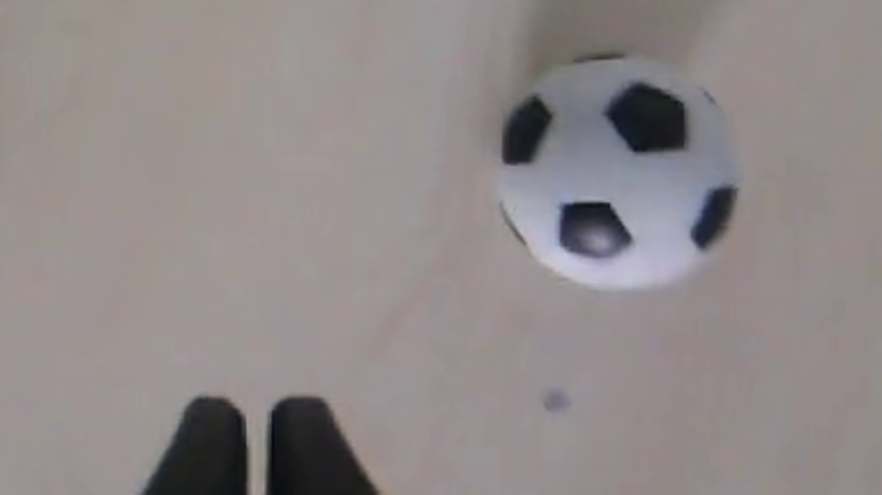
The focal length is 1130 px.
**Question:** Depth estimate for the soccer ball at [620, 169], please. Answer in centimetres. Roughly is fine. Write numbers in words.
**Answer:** Sixteen centimetres.

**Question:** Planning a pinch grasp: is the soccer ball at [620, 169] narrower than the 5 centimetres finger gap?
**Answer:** Yes.

